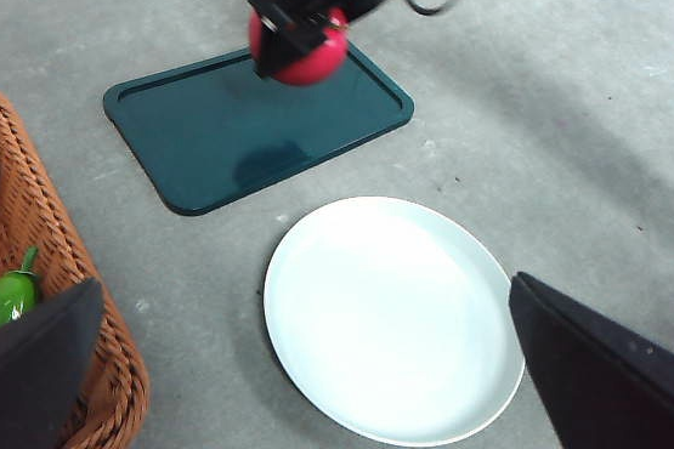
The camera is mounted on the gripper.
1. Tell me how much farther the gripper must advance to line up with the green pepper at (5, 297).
6.6 inches.
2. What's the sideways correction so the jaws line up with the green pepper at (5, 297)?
7.0 inches to the left.
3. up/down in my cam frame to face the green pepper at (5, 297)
Down.
